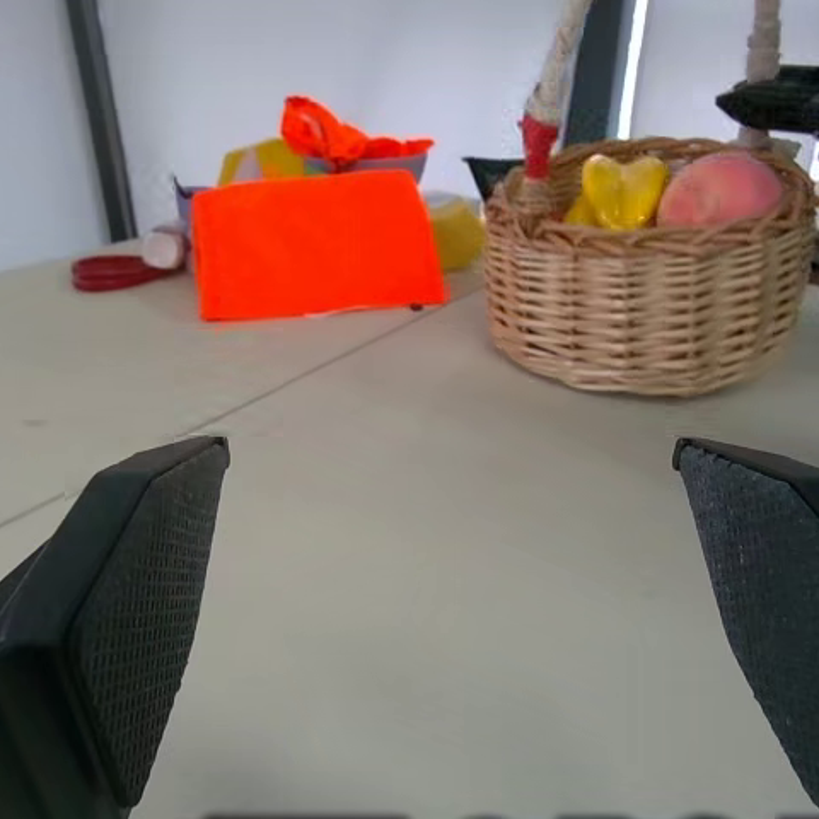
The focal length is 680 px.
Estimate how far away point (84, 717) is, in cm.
6.2
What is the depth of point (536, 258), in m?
0.377
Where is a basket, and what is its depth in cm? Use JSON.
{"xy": [652, 311], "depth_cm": 35.1}
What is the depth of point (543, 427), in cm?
36.1
